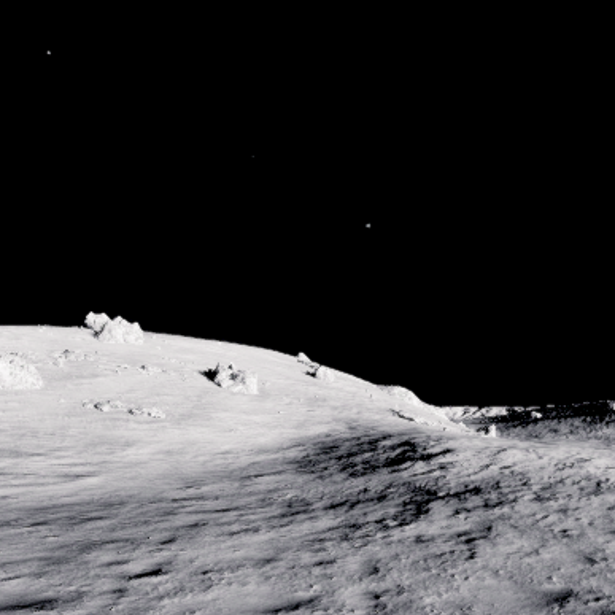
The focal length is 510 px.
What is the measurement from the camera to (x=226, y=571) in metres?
9.08

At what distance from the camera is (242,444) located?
121ft

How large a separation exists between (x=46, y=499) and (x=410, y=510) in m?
12.3

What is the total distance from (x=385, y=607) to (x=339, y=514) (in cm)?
713

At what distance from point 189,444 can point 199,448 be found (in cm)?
132

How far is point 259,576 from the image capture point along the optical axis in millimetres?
8838

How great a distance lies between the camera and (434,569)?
9.16 meters

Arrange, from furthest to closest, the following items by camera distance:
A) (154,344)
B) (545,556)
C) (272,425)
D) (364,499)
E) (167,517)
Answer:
(154,344) > (272,425) > (364,499) > (167,517) > (545,556)

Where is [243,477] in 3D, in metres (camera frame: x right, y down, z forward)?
(-2.97, 8.06, 22.90)

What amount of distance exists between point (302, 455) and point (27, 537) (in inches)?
857

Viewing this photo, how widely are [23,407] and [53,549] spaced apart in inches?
1244

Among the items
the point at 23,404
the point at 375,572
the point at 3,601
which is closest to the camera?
the point at 3,601

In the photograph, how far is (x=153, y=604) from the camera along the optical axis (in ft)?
24.4

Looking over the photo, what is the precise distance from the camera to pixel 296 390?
6855 centimetres

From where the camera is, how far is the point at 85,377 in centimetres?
5090

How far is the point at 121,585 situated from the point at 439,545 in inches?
258

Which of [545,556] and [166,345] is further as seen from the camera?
[166,345]

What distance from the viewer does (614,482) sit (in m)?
17.1

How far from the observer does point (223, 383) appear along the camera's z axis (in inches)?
2304

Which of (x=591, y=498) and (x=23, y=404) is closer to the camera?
(x=591, y=498)

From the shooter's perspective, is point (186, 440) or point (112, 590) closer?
point (112, 590)

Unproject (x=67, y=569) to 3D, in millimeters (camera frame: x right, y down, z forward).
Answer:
(-4542, 5018, 9105)

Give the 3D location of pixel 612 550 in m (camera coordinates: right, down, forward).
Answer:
(6.12, 4.97, 10.03)
